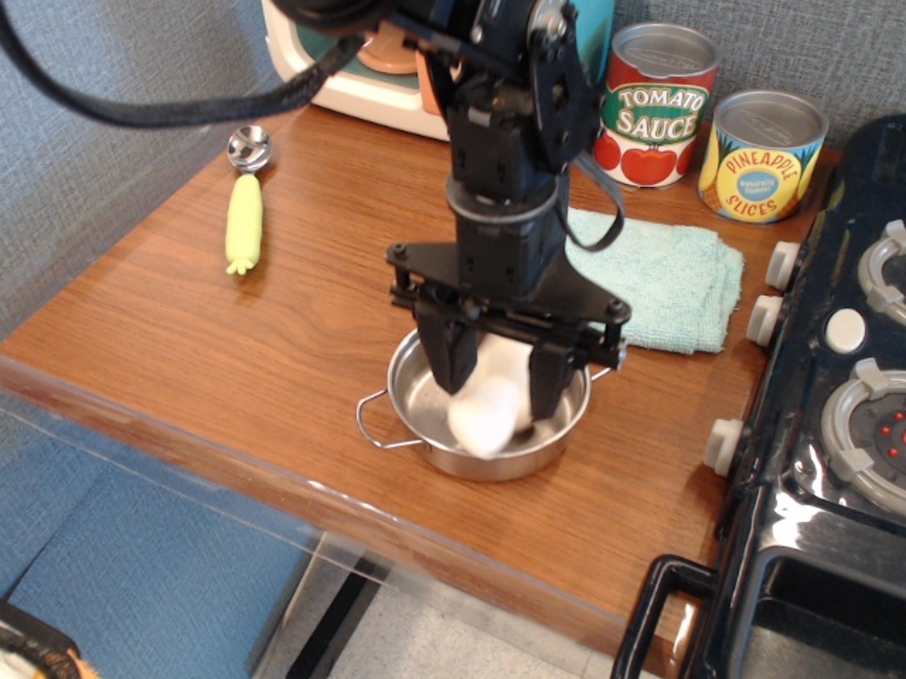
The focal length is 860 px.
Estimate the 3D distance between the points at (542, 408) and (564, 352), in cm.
3.8
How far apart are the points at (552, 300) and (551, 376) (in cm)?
3.3
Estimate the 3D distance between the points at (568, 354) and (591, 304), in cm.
2.1
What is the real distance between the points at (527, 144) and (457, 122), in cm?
2.4
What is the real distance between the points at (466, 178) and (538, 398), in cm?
10.3
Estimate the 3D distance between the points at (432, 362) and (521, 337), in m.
0.045
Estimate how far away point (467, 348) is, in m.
0.383
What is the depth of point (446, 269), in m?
0.343
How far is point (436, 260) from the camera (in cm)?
34.7
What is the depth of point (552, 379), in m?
0.342
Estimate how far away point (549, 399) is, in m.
0.352
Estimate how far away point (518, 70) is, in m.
0.248
